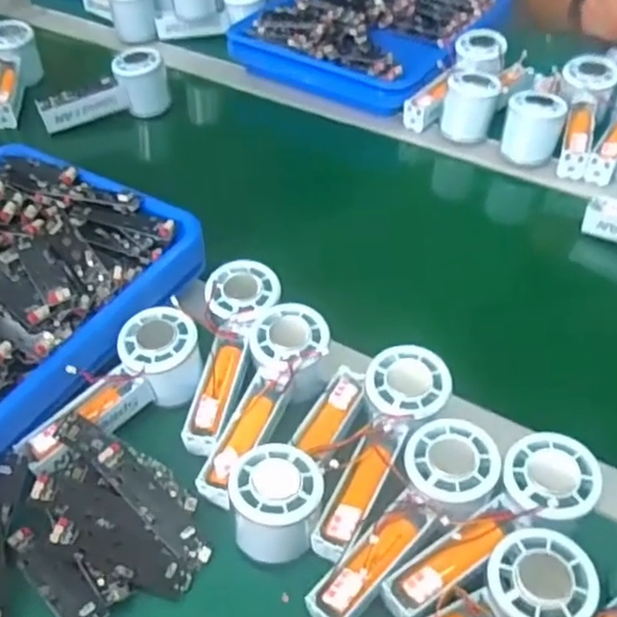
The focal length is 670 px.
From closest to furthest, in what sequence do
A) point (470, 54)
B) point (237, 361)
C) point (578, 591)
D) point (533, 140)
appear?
1. point (578, 591)
2. point (237, 361)
3. point (533, 140)
4. point (470, 54)

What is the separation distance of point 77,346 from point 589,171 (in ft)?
1.74

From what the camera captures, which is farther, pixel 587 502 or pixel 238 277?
pixel 238 277

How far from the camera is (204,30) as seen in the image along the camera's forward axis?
3.053ft

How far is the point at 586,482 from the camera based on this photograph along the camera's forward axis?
1.324 ft

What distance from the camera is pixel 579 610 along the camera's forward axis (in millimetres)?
352

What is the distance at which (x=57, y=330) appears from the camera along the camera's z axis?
0.48 meters

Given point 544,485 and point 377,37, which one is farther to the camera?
point 377,37

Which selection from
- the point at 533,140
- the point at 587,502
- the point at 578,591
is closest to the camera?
the point at 578,591

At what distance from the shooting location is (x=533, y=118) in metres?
0.71

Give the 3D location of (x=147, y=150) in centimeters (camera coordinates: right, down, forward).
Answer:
(-20.2, -19.6, 84.9)

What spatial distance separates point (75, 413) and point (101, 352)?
0.195 feet

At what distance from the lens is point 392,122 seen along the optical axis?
78.8 centimetres

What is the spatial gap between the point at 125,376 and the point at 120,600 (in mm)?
161

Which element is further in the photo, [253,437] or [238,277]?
[238,277]

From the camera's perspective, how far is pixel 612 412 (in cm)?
94.2

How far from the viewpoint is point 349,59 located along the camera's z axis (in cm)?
83.3

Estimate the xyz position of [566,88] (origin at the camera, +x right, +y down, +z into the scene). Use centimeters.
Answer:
(27.5, -23.4, 75.1)

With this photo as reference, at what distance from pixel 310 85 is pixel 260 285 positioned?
382mm

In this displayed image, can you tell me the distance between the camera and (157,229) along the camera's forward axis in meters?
0.56

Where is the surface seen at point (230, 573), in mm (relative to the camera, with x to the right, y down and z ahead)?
(-51, 171, 418)

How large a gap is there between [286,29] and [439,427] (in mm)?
616

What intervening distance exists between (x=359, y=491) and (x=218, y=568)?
4.11 inches
